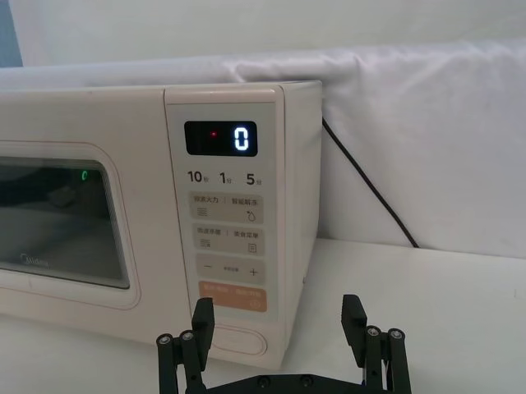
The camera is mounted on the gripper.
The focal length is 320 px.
(1) Along the viewing direction, how far away is the display (cm)?
Solution: The display lies at roughly 21.9 centimeters from the camera.
(2) Length of the orange key (longest side) (cm)?
Solution: Measured end to end, the orange key is approximately 5.8 centimeters.
(3) From the camera's point of view, is the button or the control strip farther away?
Solution: Comparing the button and the control strip, the more distant object is the button.
